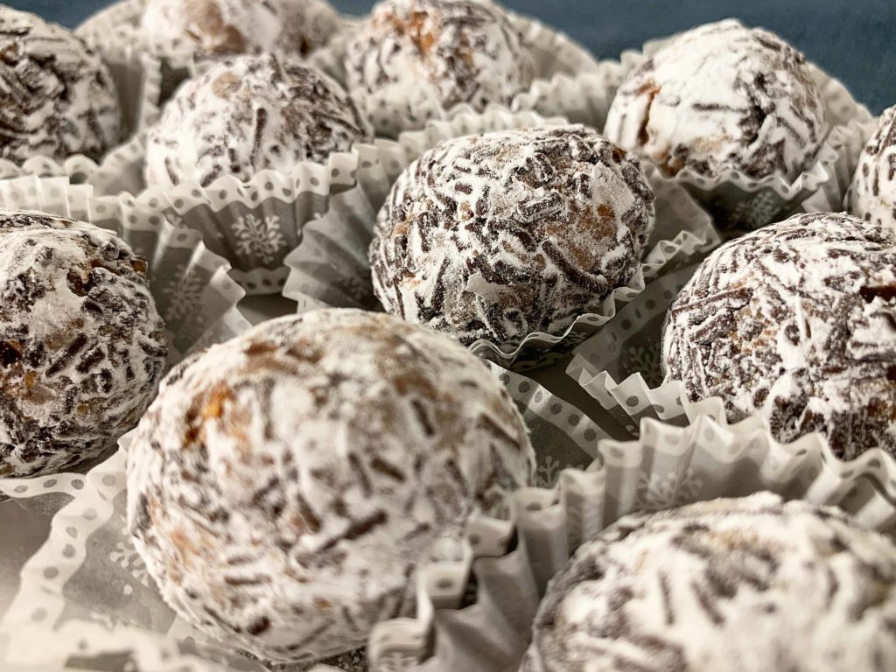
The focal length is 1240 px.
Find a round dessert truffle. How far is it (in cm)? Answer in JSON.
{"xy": [314, 475], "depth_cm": 11.1}
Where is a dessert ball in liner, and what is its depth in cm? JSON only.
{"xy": [499, 239], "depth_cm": 14.2}
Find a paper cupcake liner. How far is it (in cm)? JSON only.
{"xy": [359, 209], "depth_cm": 16.9}
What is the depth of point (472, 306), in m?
0.144
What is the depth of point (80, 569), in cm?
12.6
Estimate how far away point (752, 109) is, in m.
0.158
